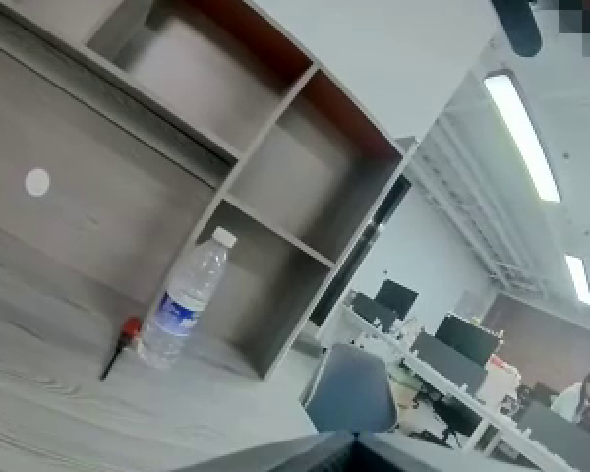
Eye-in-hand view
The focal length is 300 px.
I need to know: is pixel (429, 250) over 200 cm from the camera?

Yes

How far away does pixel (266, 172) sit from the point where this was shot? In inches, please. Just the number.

23.7

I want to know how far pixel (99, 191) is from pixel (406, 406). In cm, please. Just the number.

307.7

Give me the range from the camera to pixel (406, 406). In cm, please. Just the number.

253.7

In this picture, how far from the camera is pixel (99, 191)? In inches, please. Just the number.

20.0

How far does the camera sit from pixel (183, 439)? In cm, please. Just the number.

28.2

